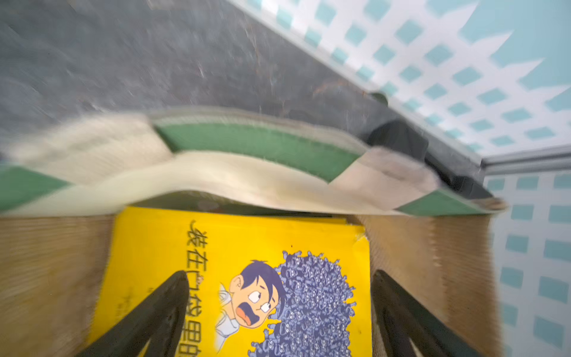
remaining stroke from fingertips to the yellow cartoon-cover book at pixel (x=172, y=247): 2 in
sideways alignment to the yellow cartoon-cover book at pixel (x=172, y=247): 3 in left
